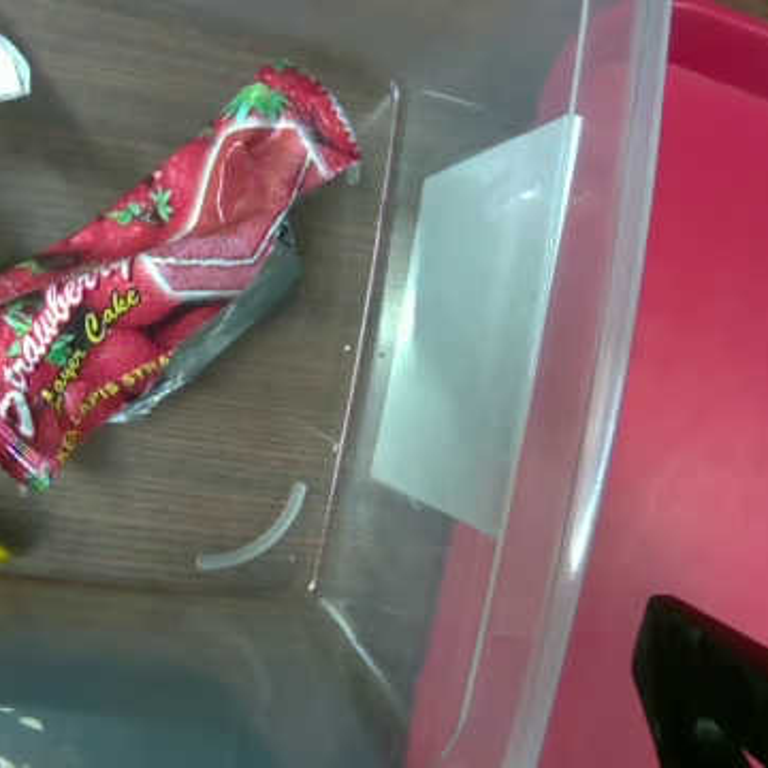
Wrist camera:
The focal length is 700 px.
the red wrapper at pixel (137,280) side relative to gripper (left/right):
Left.
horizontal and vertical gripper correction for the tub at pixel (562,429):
5cm right; 1cm up.
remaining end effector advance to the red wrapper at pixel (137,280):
8cm.
